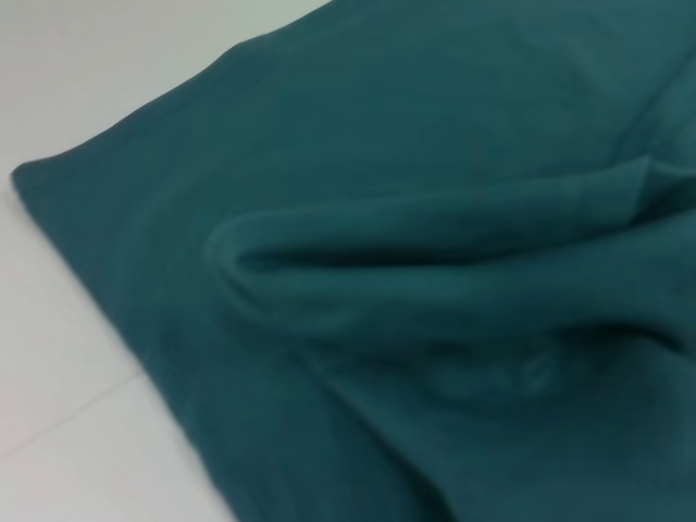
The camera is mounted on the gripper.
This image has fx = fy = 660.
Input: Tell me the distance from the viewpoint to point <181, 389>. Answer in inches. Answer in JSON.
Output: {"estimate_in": 11.8}
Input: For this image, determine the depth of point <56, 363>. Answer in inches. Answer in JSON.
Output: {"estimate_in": 12.7}
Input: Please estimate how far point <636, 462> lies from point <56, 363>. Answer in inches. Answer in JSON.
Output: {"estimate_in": 10.2}
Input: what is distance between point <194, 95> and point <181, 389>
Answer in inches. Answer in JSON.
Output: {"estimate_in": 9.0}
